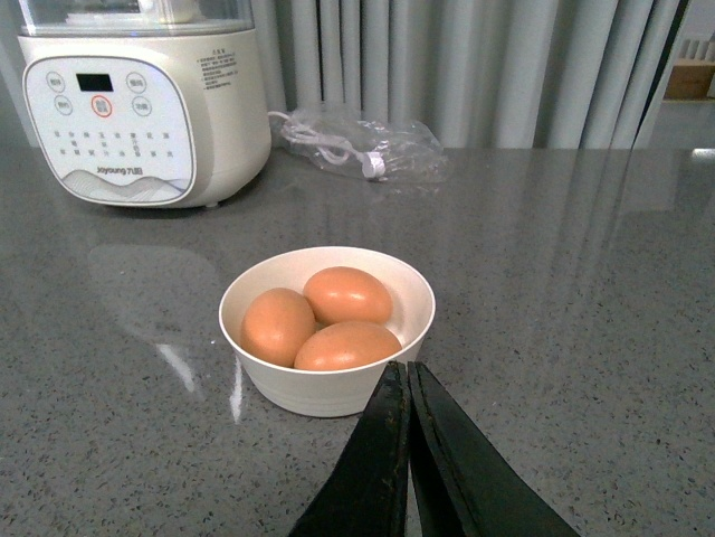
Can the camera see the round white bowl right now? Yep.
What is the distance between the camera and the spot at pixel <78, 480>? 20.5 centimetres or so.
